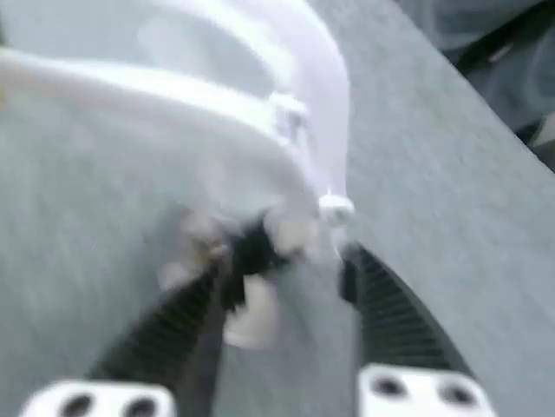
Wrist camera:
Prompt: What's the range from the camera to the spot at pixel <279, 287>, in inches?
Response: Depth: 11.4 inches.

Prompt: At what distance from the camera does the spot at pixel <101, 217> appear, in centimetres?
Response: Approximately 25.8 centimetres.

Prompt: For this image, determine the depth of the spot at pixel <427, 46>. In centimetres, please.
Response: It's 43.5 centimetres away.

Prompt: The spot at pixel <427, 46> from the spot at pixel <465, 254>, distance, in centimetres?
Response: Around 23.1 centimetres, point to point.

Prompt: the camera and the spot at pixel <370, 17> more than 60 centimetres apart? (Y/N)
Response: N

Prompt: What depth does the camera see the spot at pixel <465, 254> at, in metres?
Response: Roughly 0.365 metres from the viewpoint.

